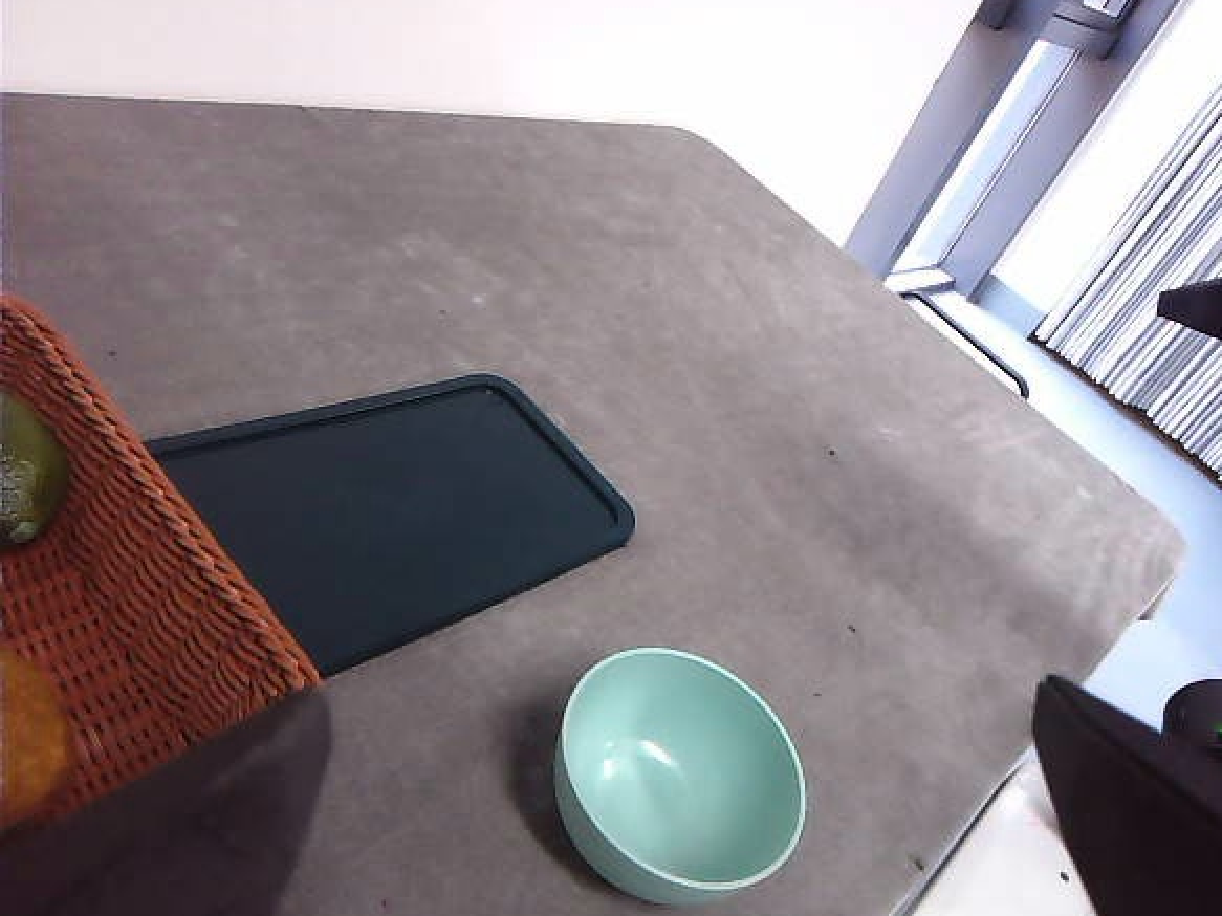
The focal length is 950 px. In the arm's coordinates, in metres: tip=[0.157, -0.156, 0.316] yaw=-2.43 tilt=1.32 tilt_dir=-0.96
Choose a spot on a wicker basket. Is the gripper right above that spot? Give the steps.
Wicker basket: pixel (160, 646)
Spot straight below the gripper: below the picture
Gap right in the picture ≈ -0.134 m
Gap up in the picture ≈ 0.198 m
Picture right, in the arm's axes = (cos(yaw), sin(yaw)) = (cos(-2.43), sin(-2.43)) = (-0.757, -0.653)
Picture up, in the arm's axes = (-sin(yaw), cos(yaw)) = (0.653, -0.757)
Move = gap right × picture right + gap up × picture up = -0.134 × (-0.757, -0.653) + 0.198 × (0.653, -0.757) = (0.231, -0.062) m
Goal = tip + move = (0.157, -0.156) + (0.231, -0.062) = (0.388, -0.218) m
Length of the move = √(0.231² + (-0.062)²) = 0.239 m
Lined up (within 0.02 m)? 0.239 ≥ 0.02, so no
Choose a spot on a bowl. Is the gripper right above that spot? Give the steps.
Bowl: pixel (678, 770)
Spot straight below the gripper: below the picture
Gap right in the picture ≈ 0.105 m
Gap up in the picture ≈ 0.221 m
Picture right, in the arm's axes = (cos(yaw), sin(yaw)) = (cos(-2.43), sin(-2.43)) = (-0.757, -0.653)
Picture up, in the arm's axes = (-sin(yaw), cos(yaw)) = (0.653, -0.757)
Move = gap right × picture right + gap up × picture up = 0.105 × (-0.757, -0.653) + 0.221 × (0.653, -0.757) = (0.065, -0.236) m
Goal = tip + move = (0.157, -0.156) + (0.065, -0.236) = (0.222, -0.392) m
Length of the move = √(0.065² + (-0.236)²) = 0.245 m
Lined up (within 0.02 m)? 0.245 ≥ 0.02, so no
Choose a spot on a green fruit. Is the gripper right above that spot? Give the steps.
Green fruit: pixel (34, 468)
Spot straight below the gripper: below the picture
Gap right in the picture ≈ -0.205 m
Gap up in the picture ≈ 0.240 m
Picture right, in the arm's axes = (cos(yaw), sin(yaw)) = (cos(-2.43), sin(-2.43)) = (-0.757, -0.653)
Picture up, in the arm's axes = (-sin(yaw), cos(yaw)) = (0.653, -0.757)
Move = gap right × picture right + gap up × picture up = -0.205 × (-0.757, -0.653) + 0.240 × (0.653, -0.757) = (0.312, -0.048) m
Goal = tip + move = (0.157, -0.156) + (0.312, -0.048) = (0.469, -0.204) m
Length of the move = √(0.312² + (-0.048)²) = 0.316 m
Lined up (within 0.02 m)? 0.316 ≥ 0.02, so no
